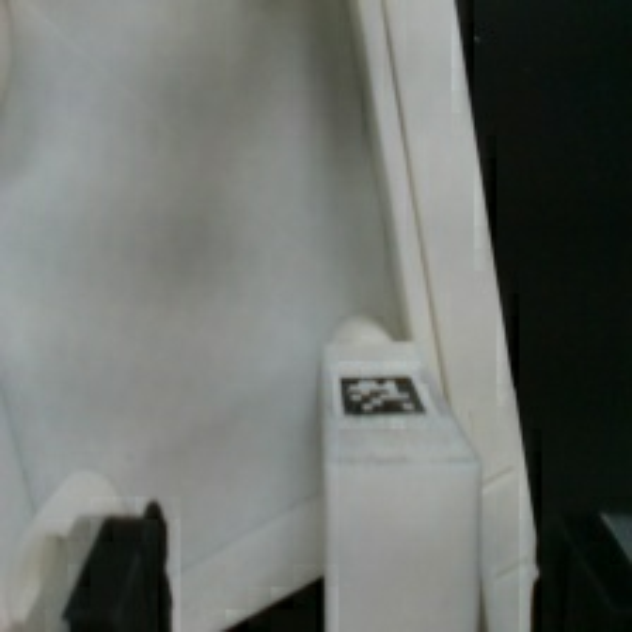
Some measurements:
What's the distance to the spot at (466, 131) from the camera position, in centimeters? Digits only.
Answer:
14.2
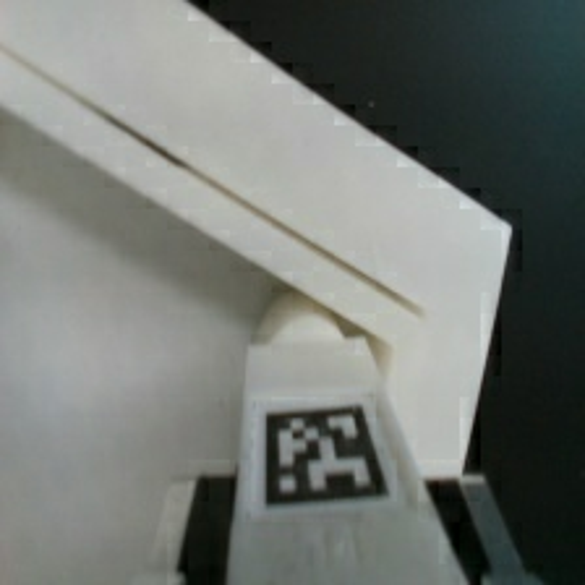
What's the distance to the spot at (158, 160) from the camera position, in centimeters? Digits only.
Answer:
10.5
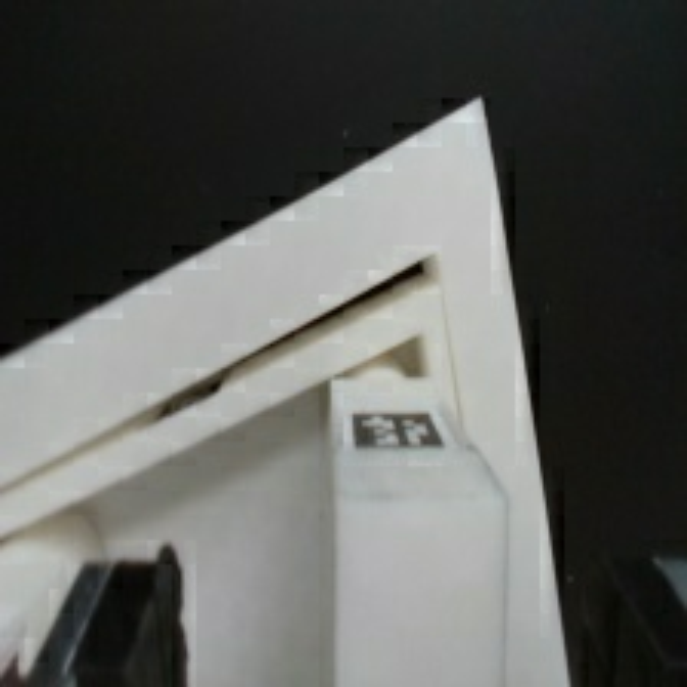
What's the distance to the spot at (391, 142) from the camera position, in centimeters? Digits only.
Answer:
17.0
